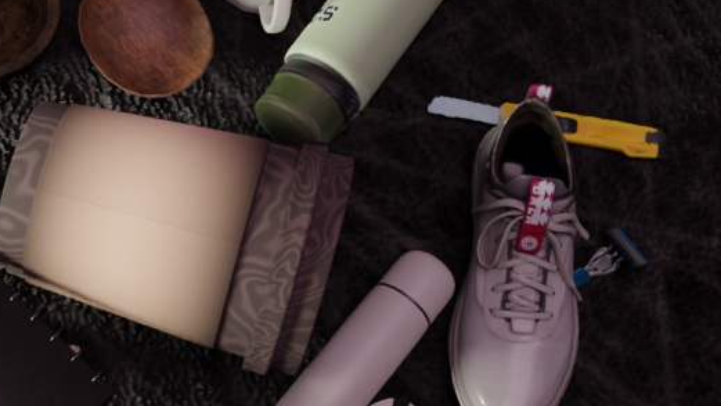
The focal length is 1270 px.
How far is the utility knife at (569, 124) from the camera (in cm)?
105.3
